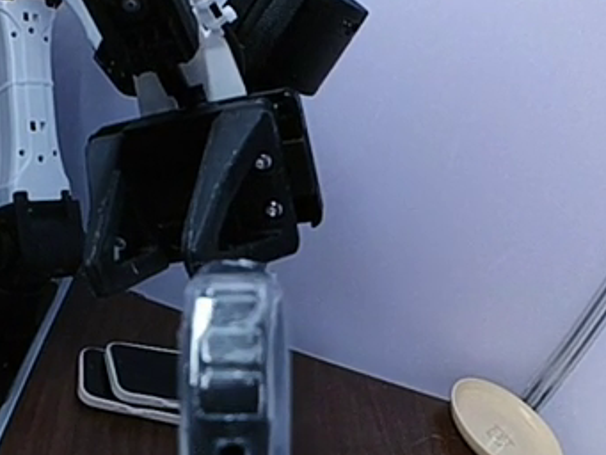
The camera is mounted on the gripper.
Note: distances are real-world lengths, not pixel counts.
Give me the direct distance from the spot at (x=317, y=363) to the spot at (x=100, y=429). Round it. 33 cm
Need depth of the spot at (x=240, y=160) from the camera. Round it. 22 cm
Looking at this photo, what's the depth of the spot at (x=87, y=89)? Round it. 64 cm
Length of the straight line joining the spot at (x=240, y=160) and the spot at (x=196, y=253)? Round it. 4 cm
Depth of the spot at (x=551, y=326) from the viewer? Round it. 87 cm
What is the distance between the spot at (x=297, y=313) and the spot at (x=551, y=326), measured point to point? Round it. 40 cm
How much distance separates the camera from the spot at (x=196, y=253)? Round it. 19 cm
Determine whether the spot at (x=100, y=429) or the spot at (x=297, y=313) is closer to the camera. The spot at (x=100, y=429)
